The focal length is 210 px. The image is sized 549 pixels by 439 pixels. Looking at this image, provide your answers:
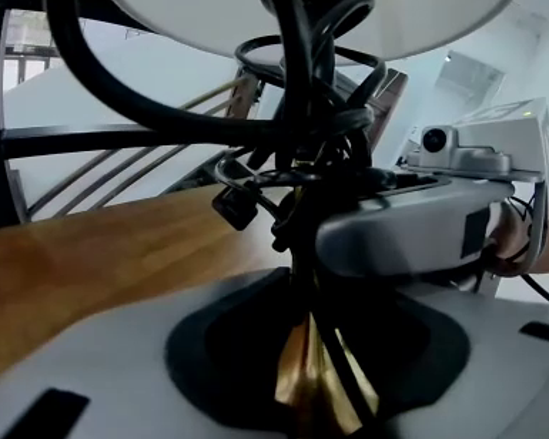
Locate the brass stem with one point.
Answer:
(314,372)

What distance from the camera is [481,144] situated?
10.1 centimetres

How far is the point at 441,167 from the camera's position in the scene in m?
0.124

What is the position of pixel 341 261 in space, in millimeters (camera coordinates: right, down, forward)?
(23, 15, 75)

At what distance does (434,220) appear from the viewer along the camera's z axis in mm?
70

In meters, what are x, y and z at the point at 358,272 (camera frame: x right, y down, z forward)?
(0.030, 0.021, 0.076)

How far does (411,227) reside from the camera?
0.232ft

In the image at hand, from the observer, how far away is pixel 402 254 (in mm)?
76

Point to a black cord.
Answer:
(141, 16)

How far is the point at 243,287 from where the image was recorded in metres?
0.090

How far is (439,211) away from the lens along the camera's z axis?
0.226 feet

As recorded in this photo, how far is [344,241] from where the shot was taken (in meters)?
0.073
